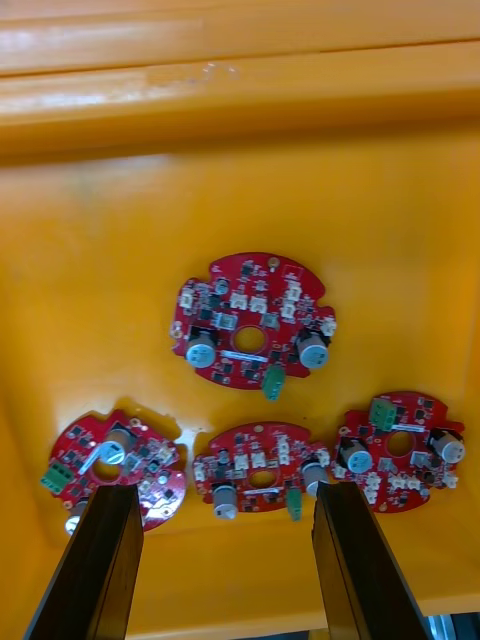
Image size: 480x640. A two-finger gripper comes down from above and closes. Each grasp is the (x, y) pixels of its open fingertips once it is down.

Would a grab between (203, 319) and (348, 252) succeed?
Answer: No

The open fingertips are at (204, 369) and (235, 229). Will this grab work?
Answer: Yes

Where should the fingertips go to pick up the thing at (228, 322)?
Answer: [[201, 254], [342, 315]]

